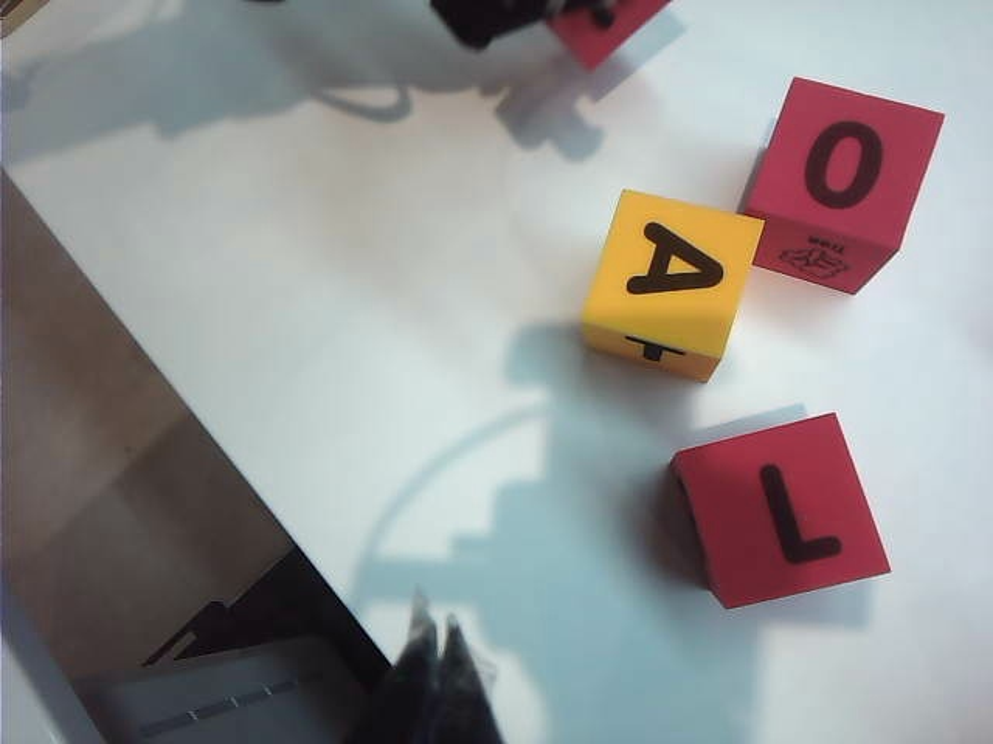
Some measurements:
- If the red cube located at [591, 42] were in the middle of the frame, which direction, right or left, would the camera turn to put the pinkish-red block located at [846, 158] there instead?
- right
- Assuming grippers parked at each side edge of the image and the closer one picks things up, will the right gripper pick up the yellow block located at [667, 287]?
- yes
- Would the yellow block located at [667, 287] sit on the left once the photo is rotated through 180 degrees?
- yes
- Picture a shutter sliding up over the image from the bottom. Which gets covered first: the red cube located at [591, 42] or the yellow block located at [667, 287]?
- the yellow block
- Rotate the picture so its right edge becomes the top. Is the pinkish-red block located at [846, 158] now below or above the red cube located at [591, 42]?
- above
